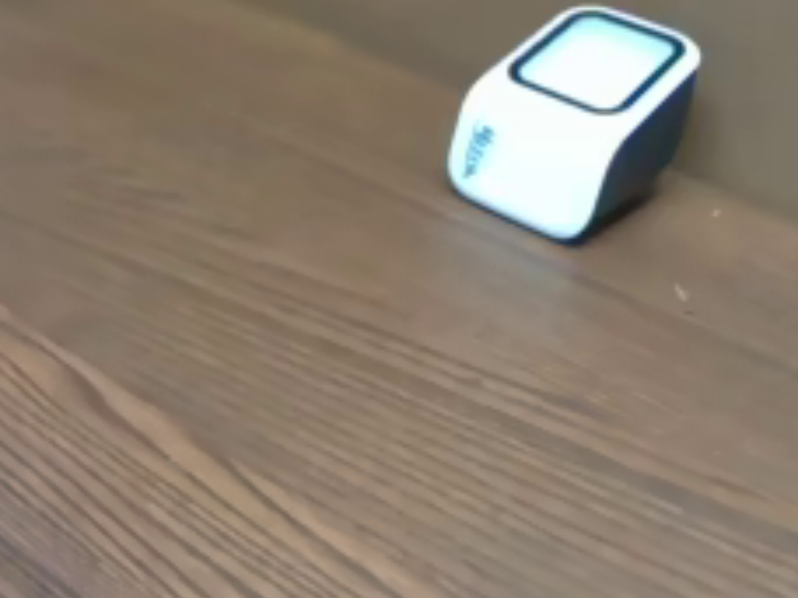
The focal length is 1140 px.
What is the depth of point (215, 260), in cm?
50.5
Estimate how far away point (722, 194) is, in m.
0.665
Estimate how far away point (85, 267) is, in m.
0.481
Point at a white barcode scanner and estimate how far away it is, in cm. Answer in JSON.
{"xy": [572, 113], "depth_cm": 56.8}
